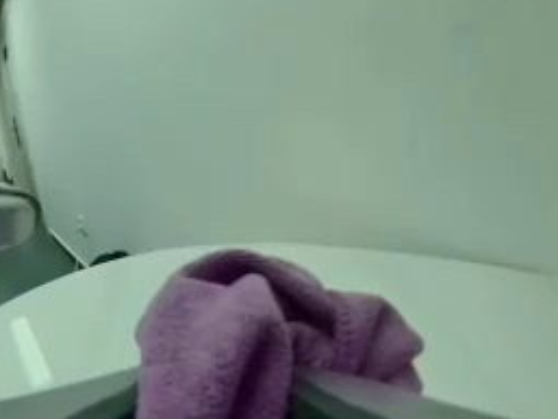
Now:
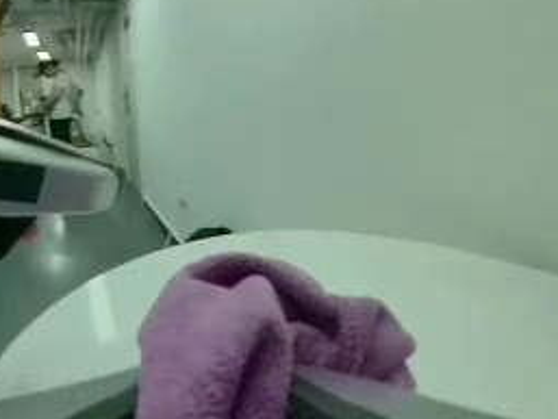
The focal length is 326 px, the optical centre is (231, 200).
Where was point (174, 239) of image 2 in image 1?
[81, 266]
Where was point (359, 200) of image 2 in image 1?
[220, 205]
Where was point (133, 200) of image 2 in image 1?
[43, 232]
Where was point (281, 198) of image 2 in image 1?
[160, 213]
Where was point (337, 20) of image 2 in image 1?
[174, 37]
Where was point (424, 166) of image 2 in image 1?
[263, 165]
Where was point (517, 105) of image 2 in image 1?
[329, 96]
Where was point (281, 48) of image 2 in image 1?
[134, 69]
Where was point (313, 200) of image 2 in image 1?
[185, 211]
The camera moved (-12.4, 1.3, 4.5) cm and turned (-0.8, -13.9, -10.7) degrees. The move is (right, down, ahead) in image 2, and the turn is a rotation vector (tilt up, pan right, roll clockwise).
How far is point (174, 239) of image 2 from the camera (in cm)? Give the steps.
Same point in image 1: (81, 266)
Lens distortion: too large to triangulate
Depth ≈ 211.1 cm
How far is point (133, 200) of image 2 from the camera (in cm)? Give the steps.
Same point in image 1: (43, 232)
Lens distortion: too large to triangulate
Depth ≈ 307.4 cm
